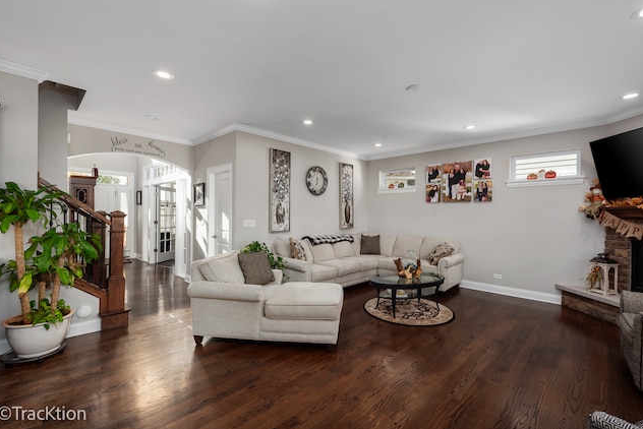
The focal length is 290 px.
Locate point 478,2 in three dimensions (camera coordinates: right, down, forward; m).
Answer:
(1.01, -1.36, 1.83)

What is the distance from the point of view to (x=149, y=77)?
9.54 ft

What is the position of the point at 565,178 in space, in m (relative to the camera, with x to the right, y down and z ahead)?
(3.64, -0.54, 4.27)

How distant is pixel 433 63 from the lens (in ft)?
8.49

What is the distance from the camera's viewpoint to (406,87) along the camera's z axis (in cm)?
309

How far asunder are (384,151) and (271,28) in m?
4.52

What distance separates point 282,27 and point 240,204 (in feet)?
9.13

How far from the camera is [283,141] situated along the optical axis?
503cm

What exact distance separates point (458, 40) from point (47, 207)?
4.24m

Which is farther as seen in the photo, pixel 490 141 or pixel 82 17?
pixel 490 141

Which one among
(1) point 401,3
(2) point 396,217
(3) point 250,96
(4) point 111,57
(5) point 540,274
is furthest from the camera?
(2) point 396,217

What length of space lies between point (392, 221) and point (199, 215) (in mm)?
3940

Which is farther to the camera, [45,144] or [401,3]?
[45,144]

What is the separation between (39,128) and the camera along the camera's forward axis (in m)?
3.39

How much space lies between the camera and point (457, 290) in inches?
200

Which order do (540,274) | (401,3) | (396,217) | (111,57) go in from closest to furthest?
(401,3) → (111,57) → (540,274) → (396,217)

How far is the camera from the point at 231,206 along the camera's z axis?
14.9 ft

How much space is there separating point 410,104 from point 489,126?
175cm

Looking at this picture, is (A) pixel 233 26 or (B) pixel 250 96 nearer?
(A) pixel 233 26

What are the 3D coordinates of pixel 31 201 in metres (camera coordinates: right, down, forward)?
(-2.59, -0.11, 2.57)

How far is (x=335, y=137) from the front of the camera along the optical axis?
16.8 ft

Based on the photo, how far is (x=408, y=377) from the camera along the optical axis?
2357 millimetres

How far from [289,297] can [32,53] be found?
3161mm
